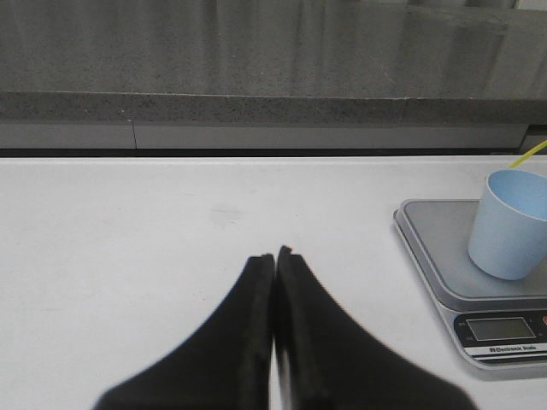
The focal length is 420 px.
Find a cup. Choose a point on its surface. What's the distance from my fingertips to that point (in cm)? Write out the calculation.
Where the fingertips would meet: pixel (272, 307), depth ≈ 11.6 cm
Cup: pixel (508, 241), depth ≈ 36.3 cm
Ahead = object depth - fingertip depth = 36.3 - 11.6 = 24.7 cm
Right of the fingertips ≈ 20.0 cm
Down from the fingertips ≈ 1.2 cm
Straight-line distance = sqrt(ahead^2 + right^2 + down^2) = sqrt(24.7^2 + 20.0^2 + 1.2^2) = 31.8 cm
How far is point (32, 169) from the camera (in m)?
0.521
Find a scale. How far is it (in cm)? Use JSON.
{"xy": [494, 318], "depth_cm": 37.7}
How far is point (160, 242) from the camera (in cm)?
44.0
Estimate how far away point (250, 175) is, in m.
0.552
